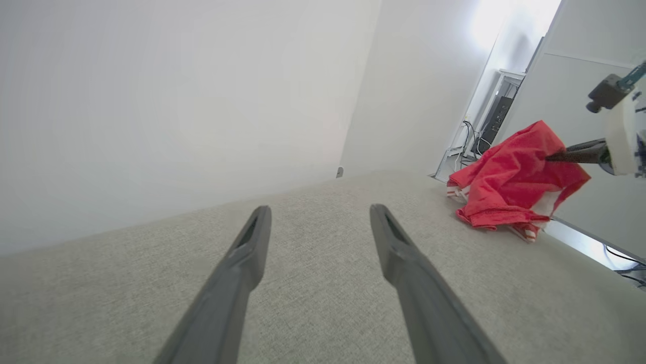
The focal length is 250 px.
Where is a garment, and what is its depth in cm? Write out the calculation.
Position in the image: (515, 186)
Endpoints: (487, 150), (545, 223)
Apparent size = sqrt((545 - 487)^2 + (223 - 150)^2) = 93 px
True size: about 14.3 cm
Depth = focal length * true size / apparent size = 250 * 14.3 / 93 = 38.4 cm
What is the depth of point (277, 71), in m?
0.442
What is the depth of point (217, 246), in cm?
23.3
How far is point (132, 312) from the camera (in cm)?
16.4
